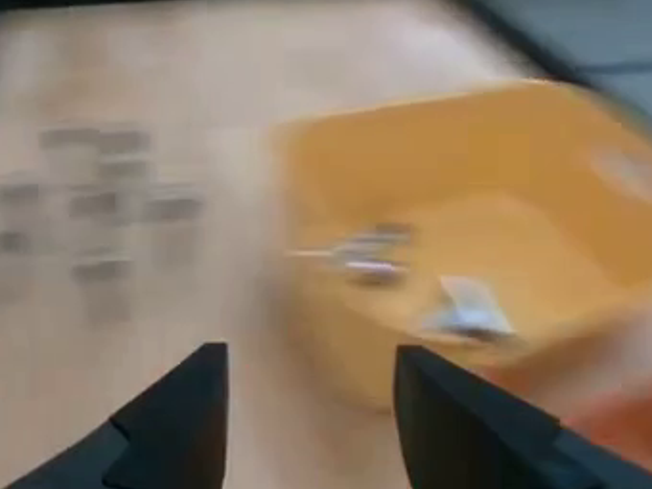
point [43, 443] depth (from camera):
25 centimetres.
point [183, 395] compared to point [518, 355], nearer:
Point [183, 395].
distance camera to point [332, 430]:
28 centimetres.
closest to lens, point [4, 326] or point [499, 323]:
Point [4, 326].
depth reading for point [555, 208]:
39 centimetres.
